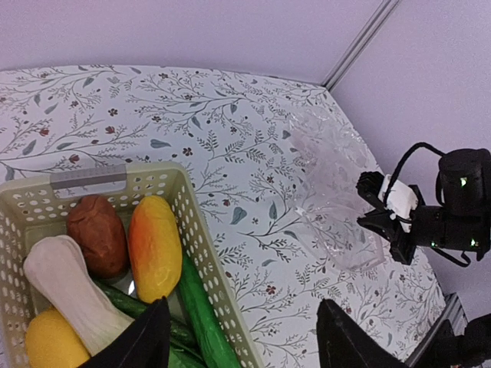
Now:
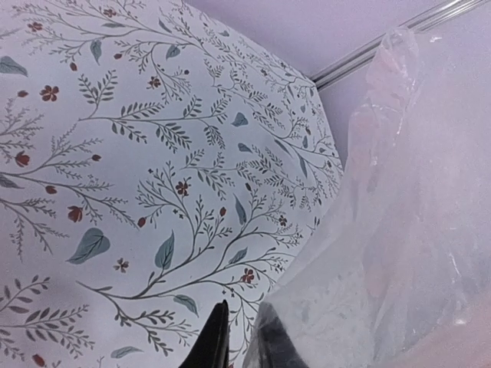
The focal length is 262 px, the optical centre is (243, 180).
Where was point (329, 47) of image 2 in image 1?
[325, 59]
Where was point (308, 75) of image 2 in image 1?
[319, 83]
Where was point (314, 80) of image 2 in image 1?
[324, 85]
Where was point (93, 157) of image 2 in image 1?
[223, 176]
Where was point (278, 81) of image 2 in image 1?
[299, 99]
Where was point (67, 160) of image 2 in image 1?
[212, 180]
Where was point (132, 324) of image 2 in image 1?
[268, 248]
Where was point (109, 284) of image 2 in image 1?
[252, 230]
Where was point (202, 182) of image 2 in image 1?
[278, 174]
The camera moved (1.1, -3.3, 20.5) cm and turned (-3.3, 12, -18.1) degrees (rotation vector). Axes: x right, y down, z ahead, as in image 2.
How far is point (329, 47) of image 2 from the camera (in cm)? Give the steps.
Match in image 1: (325, 59)
Lens distortion: too large to triangulate
Estimated depth ≈ 50.0 cm
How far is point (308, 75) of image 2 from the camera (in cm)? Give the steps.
Match in image 1: (319, 83)
Lens distortion: too large to triangulate
Estimated depth ≈ 58.0 cm
